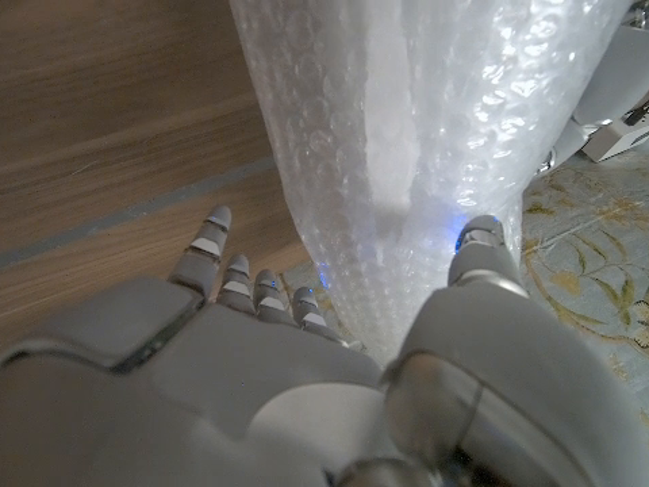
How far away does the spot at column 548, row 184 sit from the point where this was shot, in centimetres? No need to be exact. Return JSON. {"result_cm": 65}
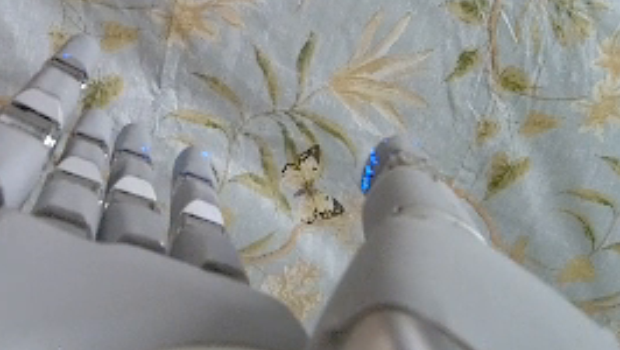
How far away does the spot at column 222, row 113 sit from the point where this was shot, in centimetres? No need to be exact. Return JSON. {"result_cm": 50}
